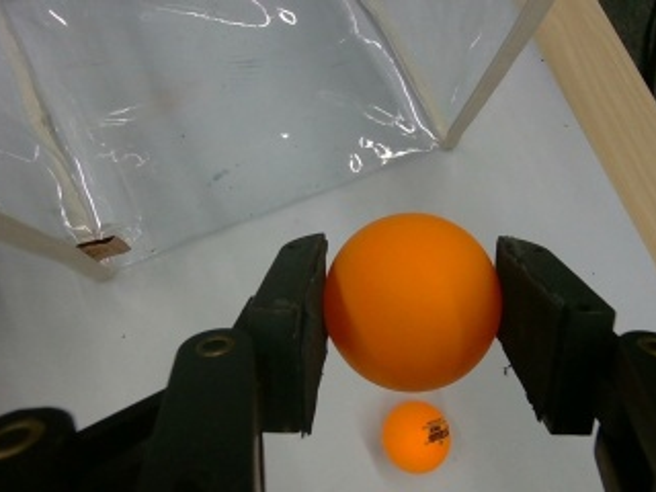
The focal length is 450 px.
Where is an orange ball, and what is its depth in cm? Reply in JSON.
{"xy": [413, 294], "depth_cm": 8.1}
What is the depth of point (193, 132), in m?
0.296
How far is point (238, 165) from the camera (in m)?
0.296
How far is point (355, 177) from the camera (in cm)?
30.6
